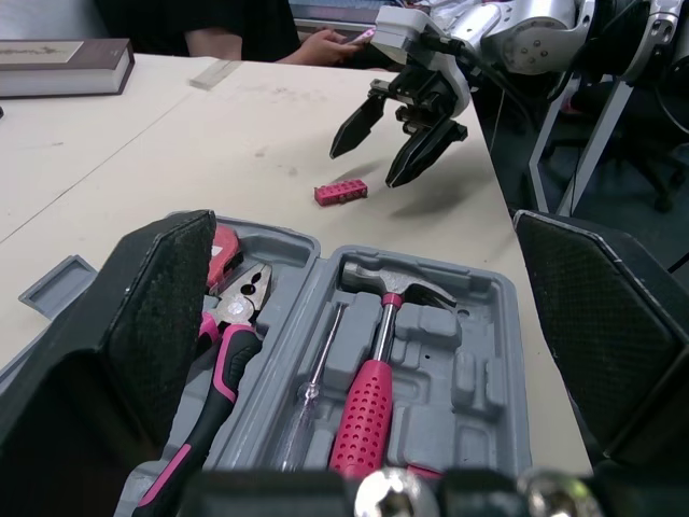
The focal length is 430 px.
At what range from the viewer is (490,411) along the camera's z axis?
202 millimetres

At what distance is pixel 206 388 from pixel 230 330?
32 millimetres

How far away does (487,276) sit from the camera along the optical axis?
0.262 metres

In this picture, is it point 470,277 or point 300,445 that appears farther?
point 470,277

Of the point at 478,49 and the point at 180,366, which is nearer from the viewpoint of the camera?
the point at 180,366

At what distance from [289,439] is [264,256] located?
138 mm

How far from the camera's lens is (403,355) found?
0.750 feet

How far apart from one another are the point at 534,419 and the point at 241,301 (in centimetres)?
17.3

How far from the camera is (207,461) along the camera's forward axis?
0.576 feet

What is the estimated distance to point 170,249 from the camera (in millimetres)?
72

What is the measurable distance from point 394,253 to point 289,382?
0.112 m

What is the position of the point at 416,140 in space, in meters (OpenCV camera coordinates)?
(0.056, -0.093, 0.334)

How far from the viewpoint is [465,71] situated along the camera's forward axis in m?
0.327

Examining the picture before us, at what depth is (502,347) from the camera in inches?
8.93

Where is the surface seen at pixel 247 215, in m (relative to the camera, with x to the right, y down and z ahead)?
(-0.084, -0.036, 0.365)

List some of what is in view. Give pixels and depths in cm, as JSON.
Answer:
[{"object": "thin screwdriver", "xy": [313, 377], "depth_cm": 21.2}]

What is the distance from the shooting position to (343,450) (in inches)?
7.05
